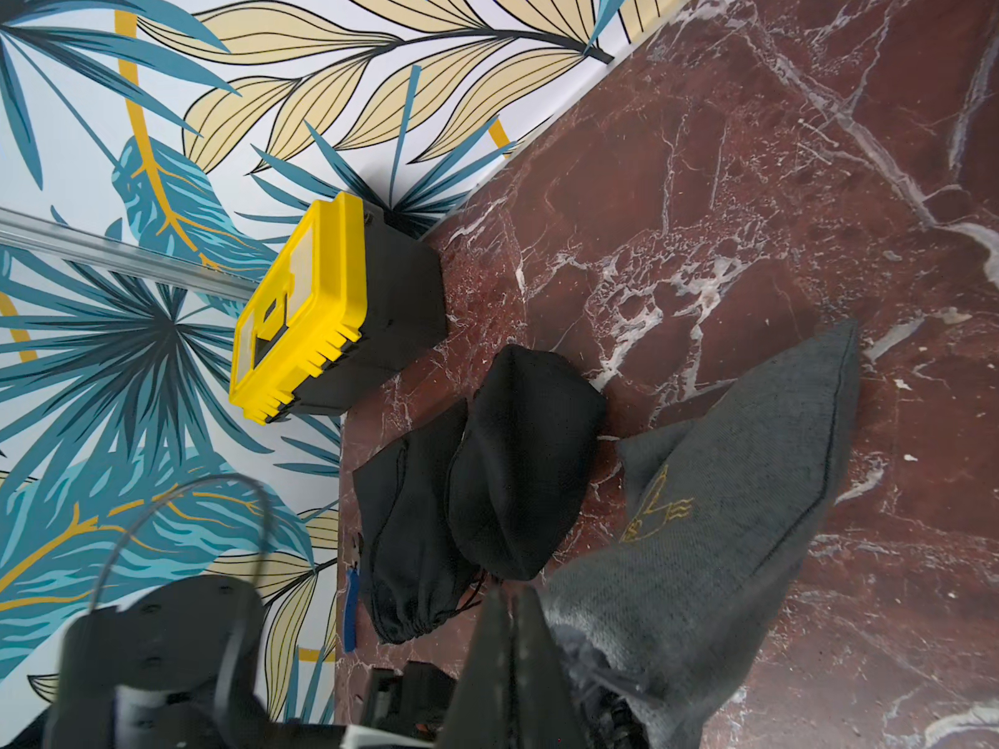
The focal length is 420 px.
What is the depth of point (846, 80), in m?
0.30
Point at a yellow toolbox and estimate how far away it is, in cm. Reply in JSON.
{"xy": [341, 316], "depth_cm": 46.3}
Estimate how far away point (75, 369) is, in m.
0.60
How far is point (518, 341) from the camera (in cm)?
48.6
